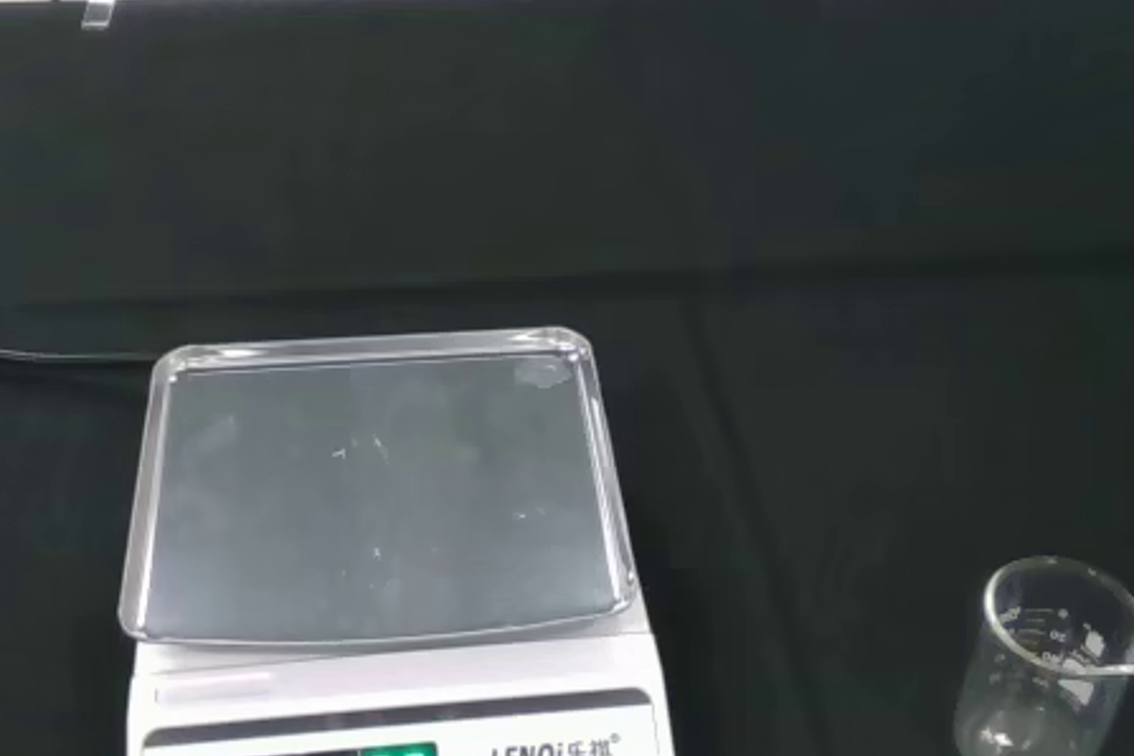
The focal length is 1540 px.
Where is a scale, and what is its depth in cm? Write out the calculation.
Position in the image: (399, 706)
Opposite edges: (136, 653), (648, 625)
Span in the image = √((648 - 136)² + (653 - 625)²) = 513 px
Actual span ≈ 18.3 cm
Distance = focal length · actual span / span in the image = 1540 · 18.3 / 513 = 54.9 cm
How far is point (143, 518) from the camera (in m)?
0.580
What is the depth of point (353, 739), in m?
0.537
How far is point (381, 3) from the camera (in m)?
1.027
